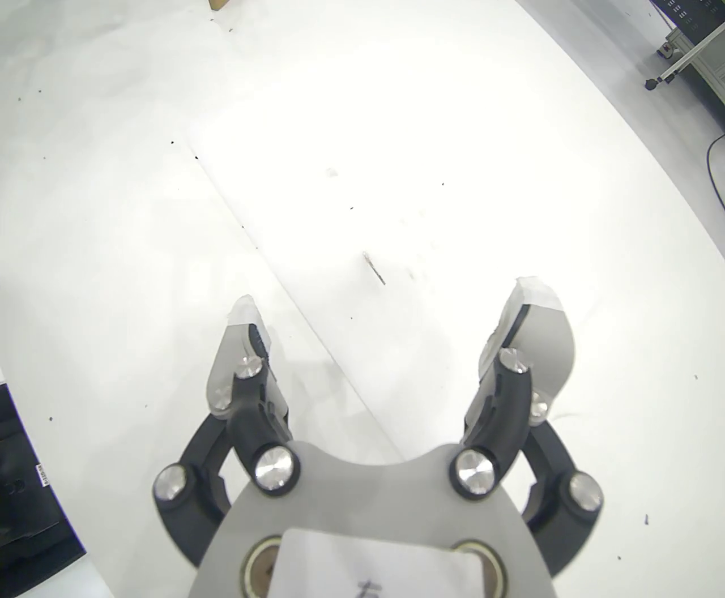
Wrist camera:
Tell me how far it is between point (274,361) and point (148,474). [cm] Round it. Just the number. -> 10
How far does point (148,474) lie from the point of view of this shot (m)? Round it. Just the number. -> 0.14
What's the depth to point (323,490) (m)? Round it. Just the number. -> 0.05
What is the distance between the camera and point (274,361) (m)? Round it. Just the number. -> 0.17
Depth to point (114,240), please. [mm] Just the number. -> 174
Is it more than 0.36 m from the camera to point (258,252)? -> no
